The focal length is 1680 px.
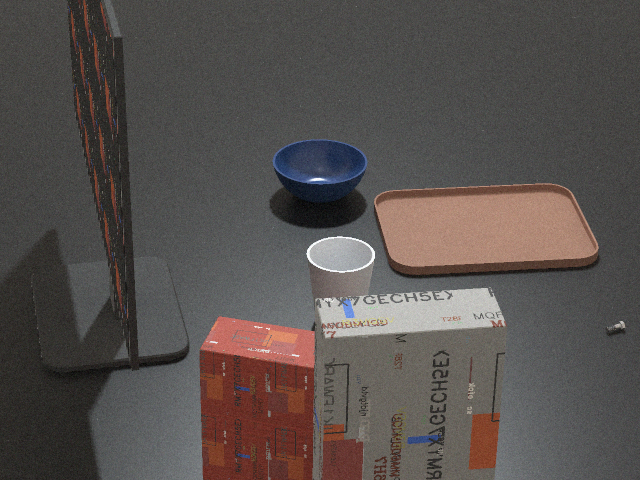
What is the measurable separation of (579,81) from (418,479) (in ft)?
4.055

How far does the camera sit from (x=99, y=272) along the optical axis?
2076mm

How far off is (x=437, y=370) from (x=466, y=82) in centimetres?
121.5

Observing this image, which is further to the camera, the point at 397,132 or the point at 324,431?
the point at 397,132

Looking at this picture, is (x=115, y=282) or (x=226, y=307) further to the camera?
(x=226, y=307)

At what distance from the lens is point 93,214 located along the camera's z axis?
221.8cm

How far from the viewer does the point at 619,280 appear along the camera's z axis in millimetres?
2095

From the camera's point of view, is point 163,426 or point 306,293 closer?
point 163,426

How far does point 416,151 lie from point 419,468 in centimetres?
96.5

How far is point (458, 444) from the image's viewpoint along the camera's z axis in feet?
4.816

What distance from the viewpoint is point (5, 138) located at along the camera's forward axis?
2400 millimetres

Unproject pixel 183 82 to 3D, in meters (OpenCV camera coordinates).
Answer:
(-0.208, -0.240, 2.565)

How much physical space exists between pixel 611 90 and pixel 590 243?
1.540ft

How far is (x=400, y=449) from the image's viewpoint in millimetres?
1462

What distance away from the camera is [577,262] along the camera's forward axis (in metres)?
2.119

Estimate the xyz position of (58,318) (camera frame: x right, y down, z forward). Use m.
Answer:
(-0.309, 0.093, 1.987)

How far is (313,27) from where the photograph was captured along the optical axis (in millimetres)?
2750

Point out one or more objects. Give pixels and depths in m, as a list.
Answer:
- monitor [86, 288]: 2.044 m
- bowl [319, 169]: 2.307 m
